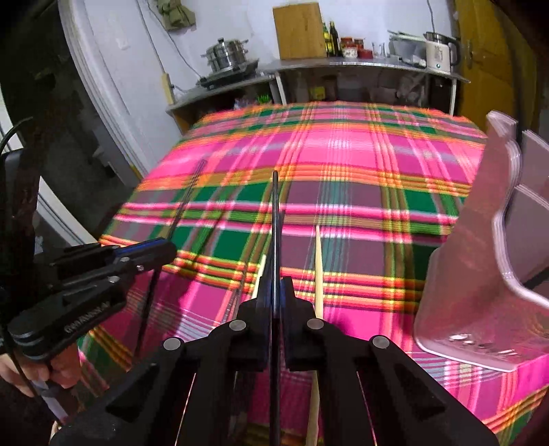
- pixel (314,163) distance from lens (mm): 262
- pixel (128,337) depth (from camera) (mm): 174
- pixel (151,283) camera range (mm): 213
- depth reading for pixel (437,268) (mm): 133
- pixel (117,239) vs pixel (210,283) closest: pixel (210,283)
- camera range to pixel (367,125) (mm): 314
